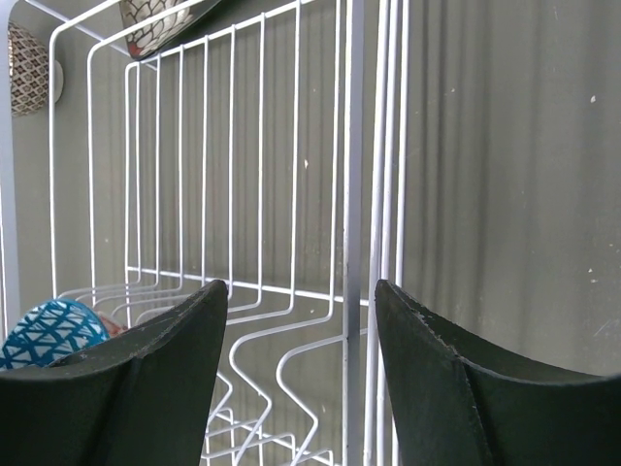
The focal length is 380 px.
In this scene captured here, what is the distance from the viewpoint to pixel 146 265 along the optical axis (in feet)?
1.262

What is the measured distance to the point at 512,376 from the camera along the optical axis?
0.062 m

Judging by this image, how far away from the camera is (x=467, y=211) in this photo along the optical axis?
0.710ft

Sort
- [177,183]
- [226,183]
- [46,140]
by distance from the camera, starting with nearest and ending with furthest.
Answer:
[226,183], [177,183], [46,140]

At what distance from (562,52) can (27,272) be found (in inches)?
25.94

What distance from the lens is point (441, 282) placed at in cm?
22.6

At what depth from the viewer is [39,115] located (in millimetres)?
502

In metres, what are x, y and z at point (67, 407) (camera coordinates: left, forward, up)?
(0.032, 0.050, -0.023)

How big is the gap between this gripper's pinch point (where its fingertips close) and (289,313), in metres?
0.145

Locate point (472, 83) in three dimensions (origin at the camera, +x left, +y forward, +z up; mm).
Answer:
(-91, 212, 86)

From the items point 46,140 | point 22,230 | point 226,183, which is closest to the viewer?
point 226,183

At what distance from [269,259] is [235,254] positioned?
0.119 feet

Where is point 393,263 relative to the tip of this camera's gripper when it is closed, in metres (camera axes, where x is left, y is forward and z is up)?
(-0.056, 0.092, 0.003)

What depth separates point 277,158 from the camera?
288 mm

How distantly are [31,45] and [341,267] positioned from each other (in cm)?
46.2

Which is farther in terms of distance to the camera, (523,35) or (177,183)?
(177,183)

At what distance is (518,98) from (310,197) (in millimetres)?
140

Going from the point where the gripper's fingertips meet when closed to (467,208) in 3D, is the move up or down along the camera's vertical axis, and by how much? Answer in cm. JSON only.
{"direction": "up", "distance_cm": 3.6}

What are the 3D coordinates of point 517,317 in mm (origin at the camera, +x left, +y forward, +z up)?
(-112, 205, -44)

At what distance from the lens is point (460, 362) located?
7.3 centimetres

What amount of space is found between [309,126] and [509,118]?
0.424 ft

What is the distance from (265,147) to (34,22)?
443 millimetres

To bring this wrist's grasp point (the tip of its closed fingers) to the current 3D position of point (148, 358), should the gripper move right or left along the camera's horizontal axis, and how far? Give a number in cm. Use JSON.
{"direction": "left", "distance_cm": 2.9}

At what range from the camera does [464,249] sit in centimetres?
21.8

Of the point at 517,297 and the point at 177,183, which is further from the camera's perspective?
the point at 177,183

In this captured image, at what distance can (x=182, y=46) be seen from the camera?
335mm

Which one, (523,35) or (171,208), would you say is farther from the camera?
(171,208)
